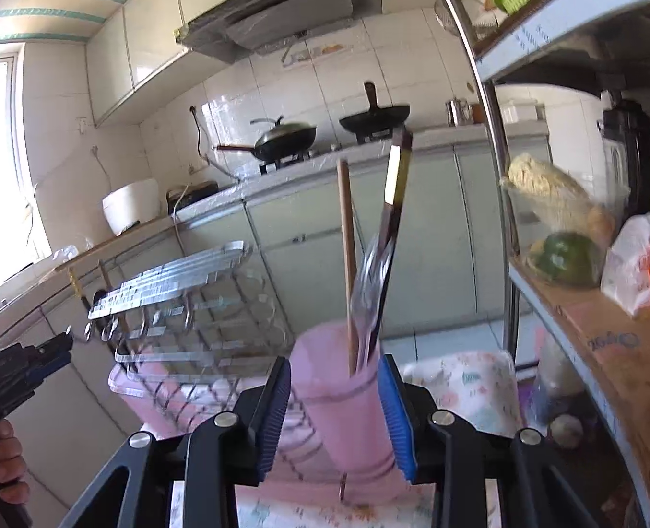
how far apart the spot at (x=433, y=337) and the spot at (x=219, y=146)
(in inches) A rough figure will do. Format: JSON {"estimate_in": 45}
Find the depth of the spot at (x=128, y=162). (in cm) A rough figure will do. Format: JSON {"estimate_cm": 150}
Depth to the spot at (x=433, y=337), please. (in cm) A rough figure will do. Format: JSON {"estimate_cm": 112}
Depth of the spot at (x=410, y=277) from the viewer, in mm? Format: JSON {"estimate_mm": 1065}
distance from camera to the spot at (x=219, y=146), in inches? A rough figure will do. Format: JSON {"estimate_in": 41}
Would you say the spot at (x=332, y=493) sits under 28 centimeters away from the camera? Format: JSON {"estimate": true}
